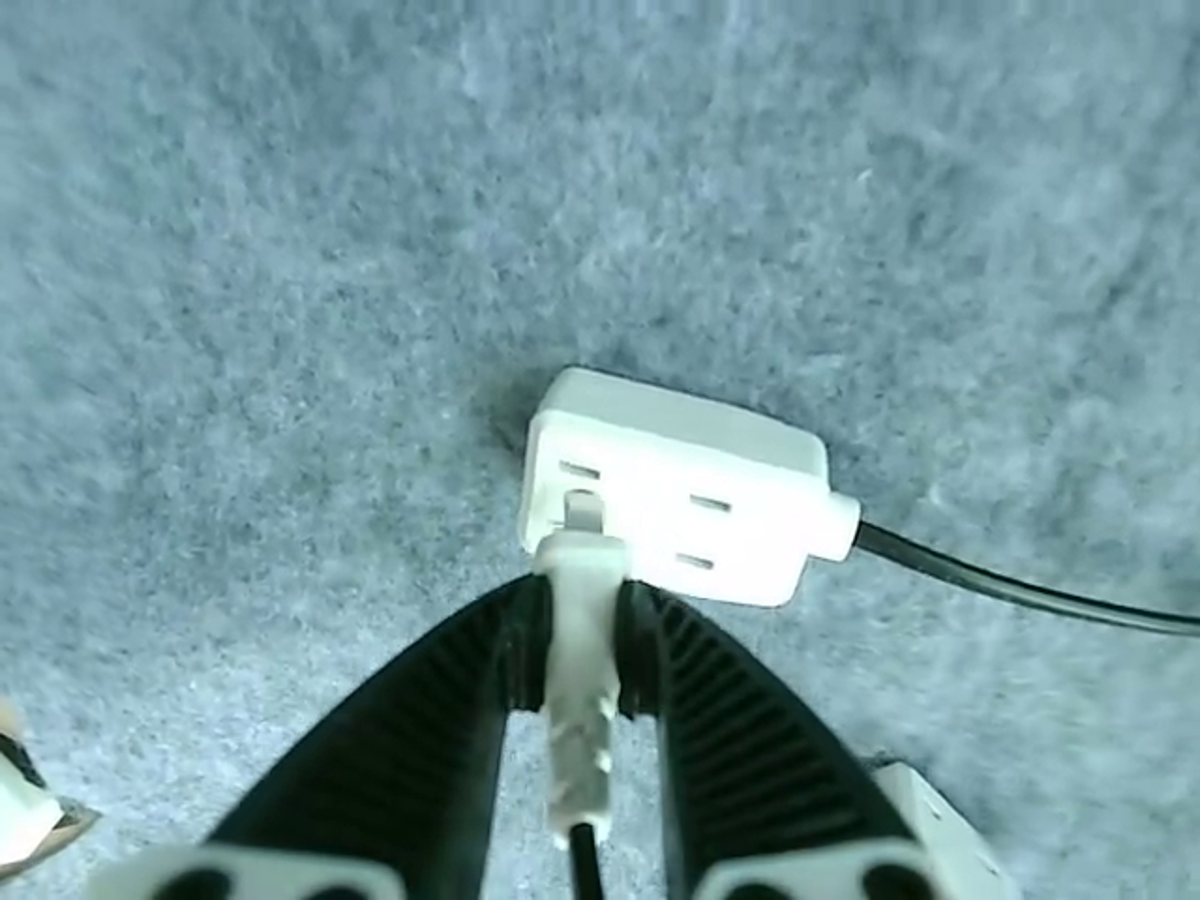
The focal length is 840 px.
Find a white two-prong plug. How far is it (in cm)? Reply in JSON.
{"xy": [580, 677], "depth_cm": 12.0}
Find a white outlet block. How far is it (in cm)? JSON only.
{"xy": [687, 494], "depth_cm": 13.7}
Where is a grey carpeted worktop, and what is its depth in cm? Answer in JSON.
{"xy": [282, 225], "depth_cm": 14.4}
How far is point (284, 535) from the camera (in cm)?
17.1
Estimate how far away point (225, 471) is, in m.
0.166
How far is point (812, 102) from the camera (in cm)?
12.8
